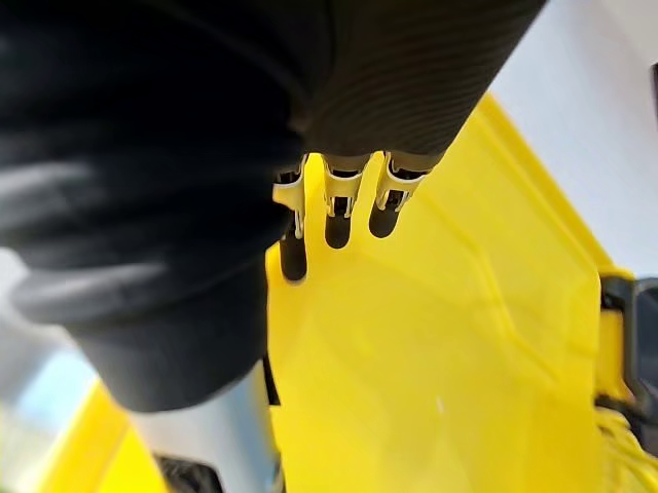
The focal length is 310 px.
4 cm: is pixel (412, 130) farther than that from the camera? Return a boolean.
true
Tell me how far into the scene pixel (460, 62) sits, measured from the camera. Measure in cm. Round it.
around 6 cm
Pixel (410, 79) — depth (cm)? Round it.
around 6 cm
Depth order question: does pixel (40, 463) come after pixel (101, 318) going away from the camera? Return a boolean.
true
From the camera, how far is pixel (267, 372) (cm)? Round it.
around 7 cm
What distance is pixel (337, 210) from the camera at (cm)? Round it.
around 15 cm
